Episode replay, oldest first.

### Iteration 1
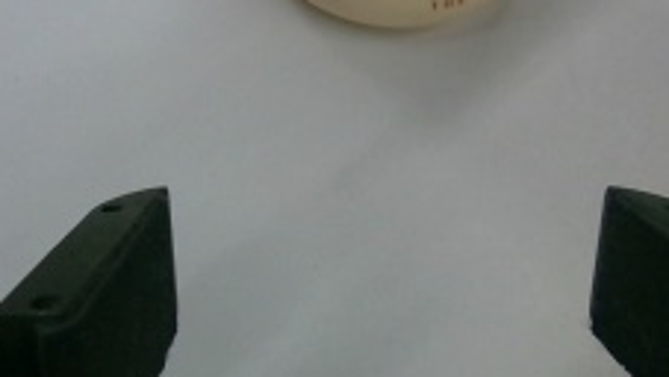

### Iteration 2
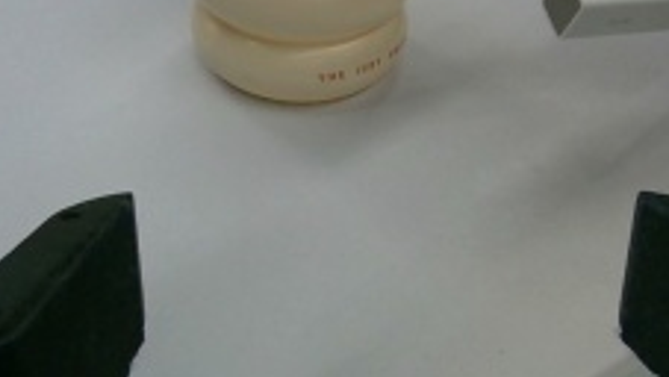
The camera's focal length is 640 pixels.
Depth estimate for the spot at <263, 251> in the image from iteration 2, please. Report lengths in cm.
23.7 cm
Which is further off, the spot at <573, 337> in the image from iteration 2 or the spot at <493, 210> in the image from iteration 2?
the spot at <493, 210> in the image from iteration 2
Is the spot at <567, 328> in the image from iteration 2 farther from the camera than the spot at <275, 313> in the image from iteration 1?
yes
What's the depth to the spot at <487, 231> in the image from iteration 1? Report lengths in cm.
19.7 cm
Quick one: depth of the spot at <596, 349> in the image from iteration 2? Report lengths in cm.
21.7 cm
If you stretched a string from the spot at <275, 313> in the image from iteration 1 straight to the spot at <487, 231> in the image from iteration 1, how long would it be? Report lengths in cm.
6.9 cm
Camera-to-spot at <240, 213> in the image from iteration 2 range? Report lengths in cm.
24.8 cm
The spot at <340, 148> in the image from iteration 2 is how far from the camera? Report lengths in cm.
27.7 cm
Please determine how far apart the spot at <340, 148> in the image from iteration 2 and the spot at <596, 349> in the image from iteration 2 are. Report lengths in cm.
12.7 cm
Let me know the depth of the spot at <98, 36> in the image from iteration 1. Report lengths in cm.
21.8 cm
